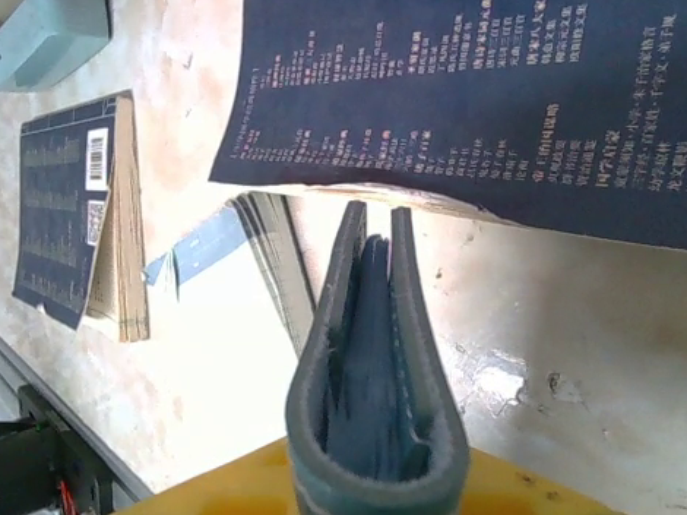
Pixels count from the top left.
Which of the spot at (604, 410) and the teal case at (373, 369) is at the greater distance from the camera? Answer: It's the spot at (604, 410).
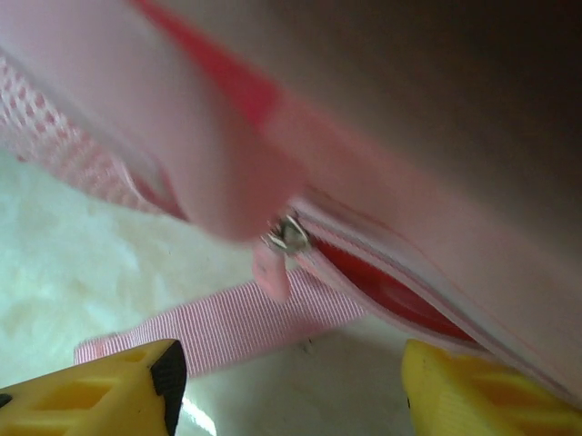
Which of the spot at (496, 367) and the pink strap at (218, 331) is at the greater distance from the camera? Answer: It's the pink strap at (218, 331).
